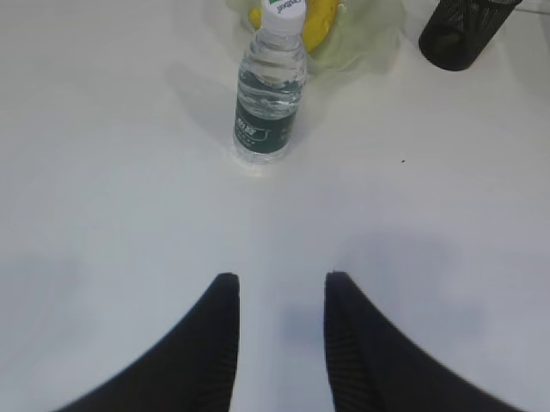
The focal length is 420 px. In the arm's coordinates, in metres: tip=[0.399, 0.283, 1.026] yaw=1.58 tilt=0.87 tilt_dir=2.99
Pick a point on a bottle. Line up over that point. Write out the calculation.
Bottle: at (271, 94)
Where the gripper would land: (219, 375)
Gap right in the image ≈ 0.021 m
Gap up in the image ≈ 0.207 m
Image right, in the arm's axes = (cos(yaw), sin(yaw)) = (cos(1.58), sin(1.58)) = (-0.009, 1.000)
Image up, in the arm's axes = (-sin(yaw), cos(yaw)) = (-1.000, -0.009)
Move = gap right * image right + gap up * image up = 0.021 * (-0.009, 1.000) + 0.207 * (-1.000, -0.009) = (-0.207, 0.019) m
New position = tip + move = (0.399, 0.283) + (-0.207, 0.019) = (0.192, 0.302) m
Length of the move = sqrt((-0.207)^2 + 0.019^2) = 0.208 m
Lined up already (within 0.02 m)? 0.208 >= 0.02, so no
